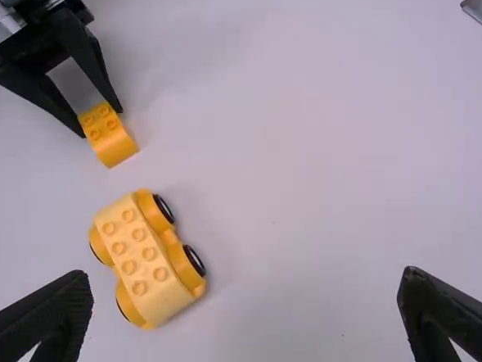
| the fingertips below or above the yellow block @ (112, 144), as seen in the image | below |
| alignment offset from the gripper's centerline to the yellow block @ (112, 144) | left 11.1 centimetres / down 2.7 centimetres |
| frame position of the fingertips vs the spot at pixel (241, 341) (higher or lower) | higher |
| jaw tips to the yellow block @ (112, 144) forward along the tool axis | 18.3 centimetres |
